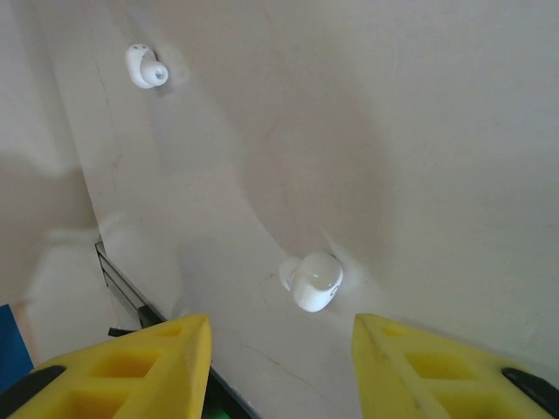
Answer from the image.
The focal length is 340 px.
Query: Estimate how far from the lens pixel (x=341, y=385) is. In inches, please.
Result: 5.1 inches
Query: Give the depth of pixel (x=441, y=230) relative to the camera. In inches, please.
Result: 3.2 inches
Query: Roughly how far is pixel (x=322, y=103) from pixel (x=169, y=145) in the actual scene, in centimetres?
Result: 12.4 centimetres
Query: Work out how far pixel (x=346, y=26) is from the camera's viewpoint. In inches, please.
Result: 3.4 inches
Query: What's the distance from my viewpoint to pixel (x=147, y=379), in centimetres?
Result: 6.1 centimetres
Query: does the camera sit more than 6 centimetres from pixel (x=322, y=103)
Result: yes
